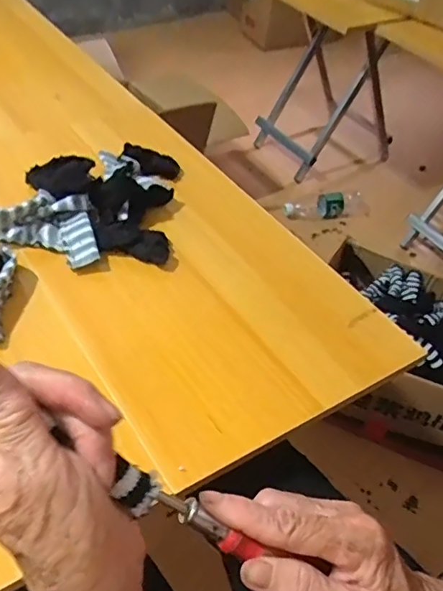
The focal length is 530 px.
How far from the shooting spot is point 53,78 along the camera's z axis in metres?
0.935

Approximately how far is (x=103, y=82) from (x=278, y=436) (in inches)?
28.31

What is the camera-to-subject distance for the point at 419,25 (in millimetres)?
1208

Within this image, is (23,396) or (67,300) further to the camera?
(67,300)

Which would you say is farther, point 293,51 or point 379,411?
point 293,51

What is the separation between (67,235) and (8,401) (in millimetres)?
427

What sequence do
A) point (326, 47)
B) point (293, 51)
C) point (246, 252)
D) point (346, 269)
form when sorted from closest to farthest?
point (246, 252)
point (346, 269)
point (326, 47)
point (293, 51)

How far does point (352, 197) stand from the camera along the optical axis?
1.602m

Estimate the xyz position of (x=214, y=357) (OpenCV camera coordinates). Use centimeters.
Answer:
(-0.7, 6.2, 51.2)

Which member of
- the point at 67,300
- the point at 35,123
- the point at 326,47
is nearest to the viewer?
the point at 67,300

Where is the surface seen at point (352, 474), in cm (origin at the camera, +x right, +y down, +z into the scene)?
(25.0, 34.6, 98.5)

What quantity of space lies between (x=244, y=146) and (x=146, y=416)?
157.8 cm

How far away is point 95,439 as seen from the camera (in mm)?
225

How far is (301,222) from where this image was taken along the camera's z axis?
156.4 centimetres

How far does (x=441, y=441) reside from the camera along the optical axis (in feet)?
3.138

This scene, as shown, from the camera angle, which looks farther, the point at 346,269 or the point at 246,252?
the point at 346,269

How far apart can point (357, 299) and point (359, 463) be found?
0.527 m

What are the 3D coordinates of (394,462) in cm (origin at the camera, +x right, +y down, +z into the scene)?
(33.5, 32.7, 100.1)

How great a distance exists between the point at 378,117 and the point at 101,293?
1.399 m

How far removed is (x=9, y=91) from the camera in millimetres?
892

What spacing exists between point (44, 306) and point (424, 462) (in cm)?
80.8

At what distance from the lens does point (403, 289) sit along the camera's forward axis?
3.629 feet

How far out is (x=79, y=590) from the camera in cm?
19.8
